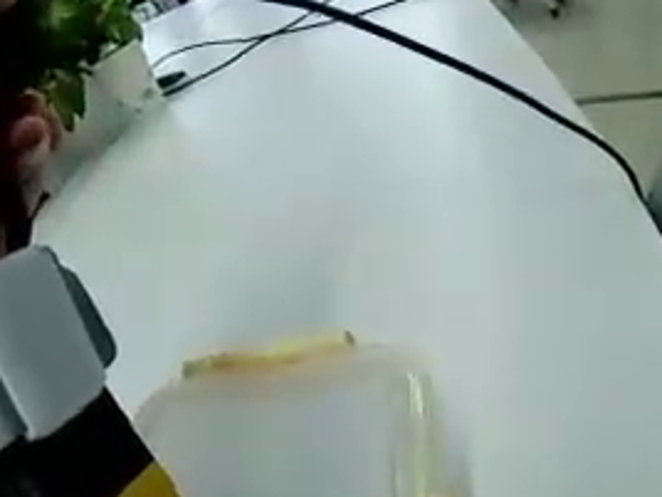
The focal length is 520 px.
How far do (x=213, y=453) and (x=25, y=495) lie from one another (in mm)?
165

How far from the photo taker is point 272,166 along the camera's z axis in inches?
16.94

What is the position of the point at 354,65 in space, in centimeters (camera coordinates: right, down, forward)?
(2.3, -20.3, 55.0)

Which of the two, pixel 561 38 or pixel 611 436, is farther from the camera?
pixel 561 38

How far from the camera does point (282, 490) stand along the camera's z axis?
0.21 m

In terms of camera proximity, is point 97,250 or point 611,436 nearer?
point 611,436

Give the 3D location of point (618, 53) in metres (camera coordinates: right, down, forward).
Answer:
(1.274, -0.991, 2.053)

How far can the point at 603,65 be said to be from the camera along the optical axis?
78.26 inches

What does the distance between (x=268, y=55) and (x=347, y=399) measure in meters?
0.59

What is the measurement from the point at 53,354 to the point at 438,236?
24.2 centimetres

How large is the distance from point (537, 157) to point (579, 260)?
0.334 ft

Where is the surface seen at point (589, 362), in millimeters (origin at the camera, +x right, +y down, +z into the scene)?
(111, 44, 203)

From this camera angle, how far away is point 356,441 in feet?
0.70

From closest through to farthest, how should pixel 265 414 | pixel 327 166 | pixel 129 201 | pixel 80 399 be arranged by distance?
pixel 80 399 → pixel 265 414 → pixel 327 166 → pixel 129 201

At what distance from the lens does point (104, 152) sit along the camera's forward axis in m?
0.67

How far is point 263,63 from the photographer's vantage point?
2.232 ft

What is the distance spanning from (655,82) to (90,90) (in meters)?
2.05

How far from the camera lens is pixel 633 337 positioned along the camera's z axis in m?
0.20

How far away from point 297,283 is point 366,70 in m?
0.31

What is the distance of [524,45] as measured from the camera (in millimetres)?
472

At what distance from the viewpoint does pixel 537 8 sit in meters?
2.71

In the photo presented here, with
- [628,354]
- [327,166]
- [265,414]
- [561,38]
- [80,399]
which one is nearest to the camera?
[80,399]

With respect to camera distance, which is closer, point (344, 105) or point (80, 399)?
point (80, 399)
